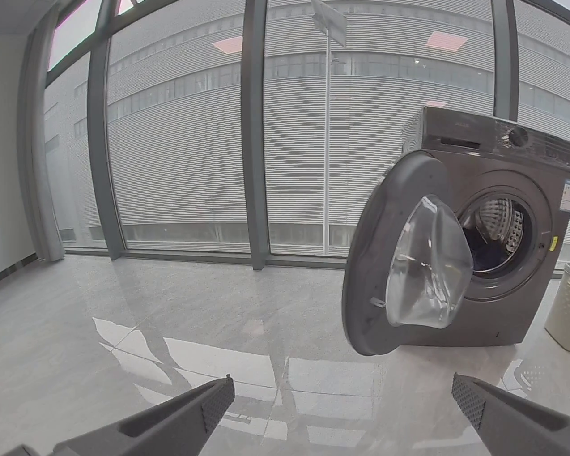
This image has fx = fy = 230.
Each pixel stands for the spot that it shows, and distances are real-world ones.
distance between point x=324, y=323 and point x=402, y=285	682 millimeters
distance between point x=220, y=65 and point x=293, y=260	1352 millimeters
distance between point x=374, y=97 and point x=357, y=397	1451 millimeters
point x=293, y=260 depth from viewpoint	1529 millimeters
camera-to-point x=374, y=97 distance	1188 millimeters
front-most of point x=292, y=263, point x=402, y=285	point x=402, y=285
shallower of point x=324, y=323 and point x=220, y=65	point x=324, y=323
